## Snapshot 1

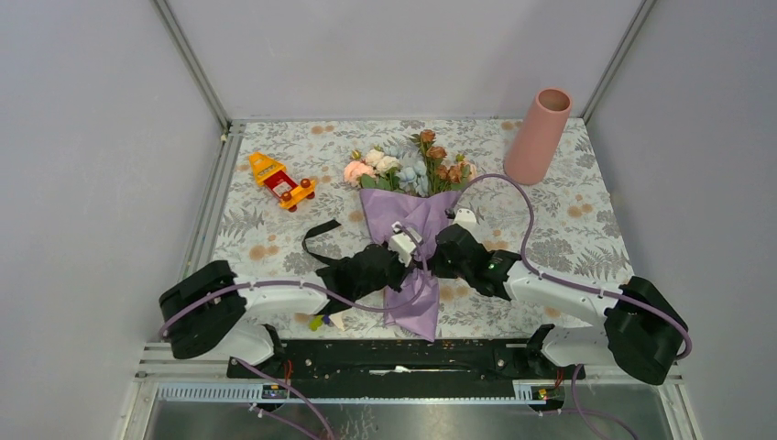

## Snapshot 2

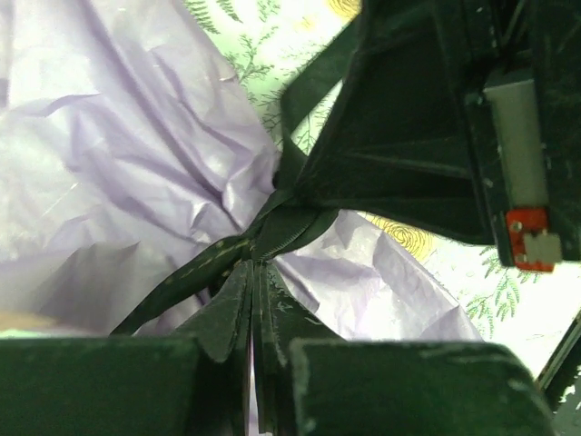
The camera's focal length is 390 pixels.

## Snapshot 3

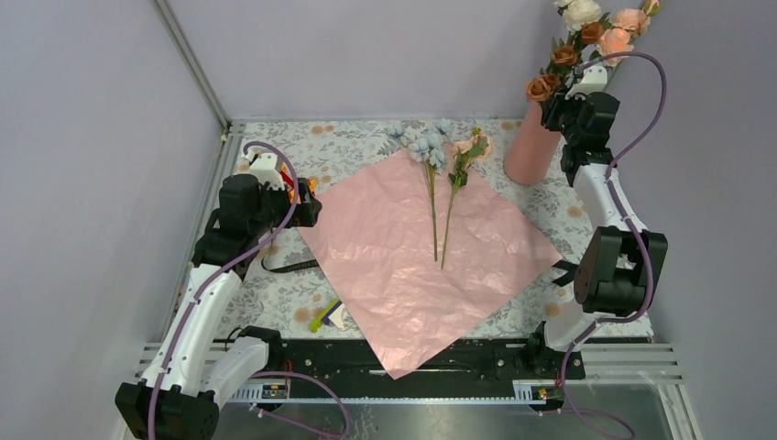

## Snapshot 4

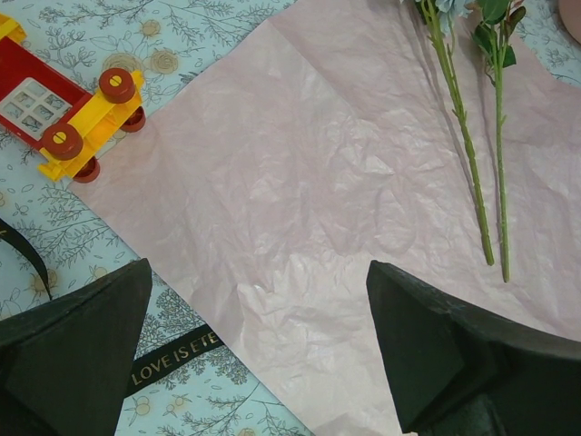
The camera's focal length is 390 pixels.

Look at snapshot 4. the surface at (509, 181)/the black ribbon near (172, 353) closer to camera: black ribbon near (172, 353)
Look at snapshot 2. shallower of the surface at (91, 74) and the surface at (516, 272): surface at (91, 74)
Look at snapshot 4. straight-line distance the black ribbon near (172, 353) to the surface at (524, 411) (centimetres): 31.1
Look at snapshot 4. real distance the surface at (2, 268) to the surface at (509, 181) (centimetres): 52.6
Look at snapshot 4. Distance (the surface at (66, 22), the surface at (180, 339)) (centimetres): 32.2
